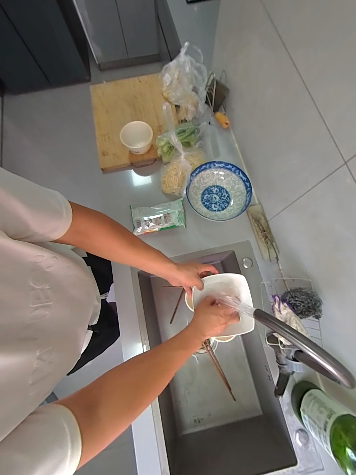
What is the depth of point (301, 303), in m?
0.482
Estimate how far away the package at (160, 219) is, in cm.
69.4
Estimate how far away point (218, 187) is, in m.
0.665
